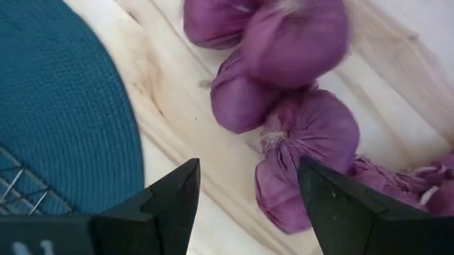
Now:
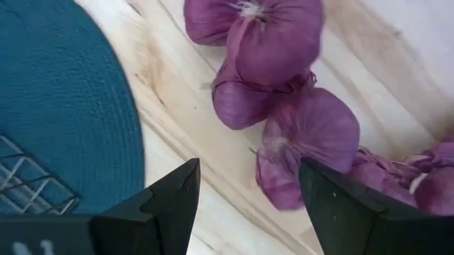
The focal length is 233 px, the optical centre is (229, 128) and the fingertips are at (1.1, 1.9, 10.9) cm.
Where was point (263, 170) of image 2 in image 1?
[263, 188]
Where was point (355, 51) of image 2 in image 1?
[366, 56]
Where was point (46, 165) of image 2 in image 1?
[44, 177]
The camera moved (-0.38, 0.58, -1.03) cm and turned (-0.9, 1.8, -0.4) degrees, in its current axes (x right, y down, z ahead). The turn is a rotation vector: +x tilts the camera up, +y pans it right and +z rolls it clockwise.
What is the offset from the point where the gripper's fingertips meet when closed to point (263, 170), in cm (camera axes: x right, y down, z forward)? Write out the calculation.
Match in image 1: (263, 188)
Lens distortion: small
Without the rotation = (263, 188) rotated by (0.9, -1.8, 0.4) degrees = (255, 184)
Shift in y = 184 - 170 = 14 px
Pixels from centre = 184 - 128 = 56 px
Depth = (focal length · move down - pixels from centre · move ahead) / shift = (233 · 0.58 - 56 · (-1.03)) / 14 = (135.14 - (-57.68)) / 14 = 192.82 / 14 = 13.8 cm
Right of the camera = (x - centre x) · depth / focal length = (263 - 229) · 13.8 / 233 = 2.0 cm
Down from the camera = (y - centre y) · depth / focal length = (170 - 128) · 13.8 / 233 = 2.5 cm
Offset = (right, down, depth) - fingertips = (2.0, 2.5, 13.8) - (1.1, 1.9, 10.9) = (0.9, 0.6, 2.9) cm
Would closing now pinch that exact spot? no
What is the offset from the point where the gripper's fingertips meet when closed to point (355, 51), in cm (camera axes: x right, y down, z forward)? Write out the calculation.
Match in image 1: (366, 56)
Lens distortion: small
Without the rotation = (366, 56) rotated by (0.9, -1.8, 0.4) degrees = (357, 54)
Shift in y = 54 - 51 = 3 px, too small to triangulate
Estimated depth ≈ 17.1 cm
Right of the camera ≈ 9.4 cm
Down from the camera ≈ -5.7 cm
Offset = (right, down, depth) - fingertips = (9.4, -5.7, 17.1) - (1.1, 1.9, 10.9) = (8.3, -7.6, 6.2) cm
Would closing now pinch that exact spot? no
